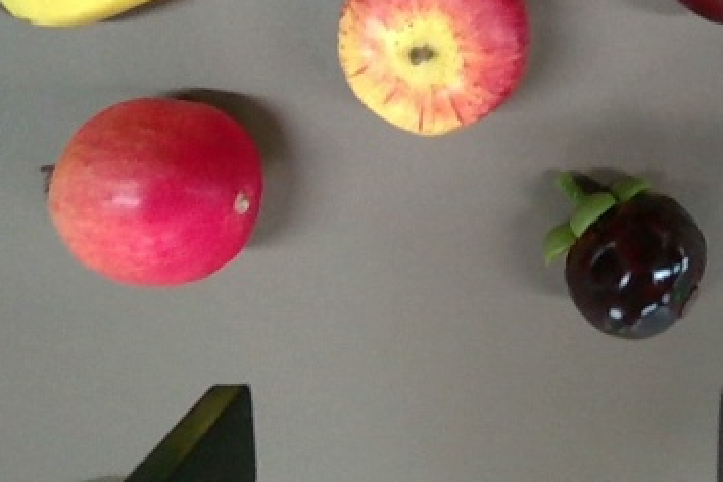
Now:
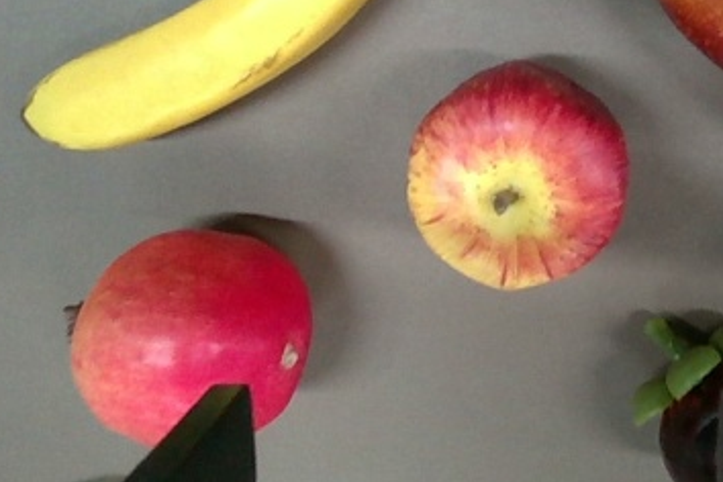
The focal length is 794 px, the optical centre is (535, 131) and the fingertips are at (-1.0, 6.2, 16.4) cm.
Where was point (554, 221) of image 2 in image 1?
[462, 71]
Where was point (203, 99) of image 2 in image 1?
out of view
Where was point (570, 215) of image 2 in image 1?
[475, 65]
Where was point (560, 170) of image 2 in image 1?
[465, 26]
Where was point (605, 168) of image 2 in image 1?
[504, 25]
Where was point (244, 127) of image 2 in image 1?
[196, 8]
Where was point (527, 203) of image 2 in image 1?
[439, 57]
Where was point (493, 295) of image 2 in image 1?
[413, 139]
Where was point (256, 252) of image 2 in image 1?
[210, 115]
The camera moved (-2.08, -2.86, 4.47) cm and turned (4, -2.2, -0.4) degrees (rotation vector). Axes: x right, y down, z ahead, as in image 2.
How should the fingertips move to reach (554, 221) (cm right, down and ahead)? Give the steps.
Same point in image 1: (462, 71)
Lens distortion: small
With the camera's turn undone = (462, 71) rotated by (-4, 2.2, 0.4) degrees = (493, 126)
Disparity in y = 126 − 221 = -95 px
Pixels from centre = 126 − 131 = -5 px
Depth = (focal length × move down − pixels from centre × move ahead) / disparity = (794 × (-2.86) − (-5) × 4.47) / (-95) = (-2270.84 − (-22.35)) / (-95) = -2248.49 / (-95) = 23.7 cm
Right of the camera = (x − centre x) × depth / focal length = (554 − 535) × 23.7 / 794 = 0.6 cm
Down from the camera = (y − centre y) × depth / focal length = (221 − 131) × 23.7 / 794 = 2.7 cm
From the fingertips = (right, down, depth) − fingertips = (0.6, 2.7, 23.7) − (-1.0, 6.2, 16.4) = (1.6, -3.5, 7.3) cm
Would the fingertips close on that exact spot? no
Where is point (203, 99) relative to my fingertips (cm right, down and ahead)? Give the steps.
Same point in image 1: out of view, so can't triangulate
Depth by eye ≈ 26.7 cm
Right of the camera = (x − centre x) × depth / focal length = (203 − 535) × 26.7 / 794 = -11.2 cm
Down from the camera = (y − centre y) × depth / focal length = (99 − 131) × 26.7 / 794 = -1.1 cm
From the fingertips = (right, down, depth) − fingertips = (-11.2, -1.1, 26.7) − (-1.0, 6.2, 16.4) = (-10.2, -7.3, 10.3) cm
Would the fingertips close on that exact spot? no
